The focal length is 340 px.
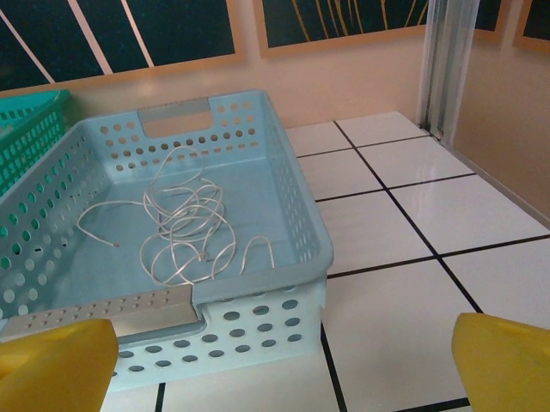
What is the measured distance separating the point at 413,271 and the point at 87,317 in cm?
20.8

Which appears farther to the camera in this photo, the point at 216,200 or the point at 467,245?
the point at 216,200

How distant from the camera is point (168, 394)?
192mm

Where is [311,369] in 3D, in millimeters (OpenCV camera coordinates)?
(21, 92, 195)

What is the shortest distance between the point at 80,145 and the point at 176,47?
0.564 feet

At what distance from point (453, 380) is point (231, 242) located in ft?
0.60

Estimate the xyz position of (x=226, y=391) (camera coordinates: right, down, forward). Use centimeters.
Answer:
(-2.7, 10.3, 19.0)

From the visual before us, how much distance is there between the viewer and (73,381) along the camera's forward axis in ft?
0.25

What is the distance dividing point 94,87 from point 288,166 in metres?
0.34

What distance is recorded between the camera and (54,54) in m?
0.41

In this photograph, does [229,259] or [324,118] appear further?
[324,118]

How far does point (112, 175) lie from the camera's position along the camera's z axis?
1.299 ft

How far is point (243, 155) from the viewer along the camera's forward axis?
0.41m

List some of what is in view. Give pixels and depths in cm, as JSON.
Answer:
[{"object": "light blue basket", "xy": [258, 287], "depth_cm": 14.2}]

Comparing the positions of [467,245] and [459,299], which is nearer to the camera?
[459,299]

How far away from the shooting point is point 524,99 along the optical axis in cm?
35.0

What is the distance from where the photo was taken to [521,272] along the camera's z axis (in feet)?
0.76

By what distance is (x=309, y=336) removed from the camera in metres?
0.19
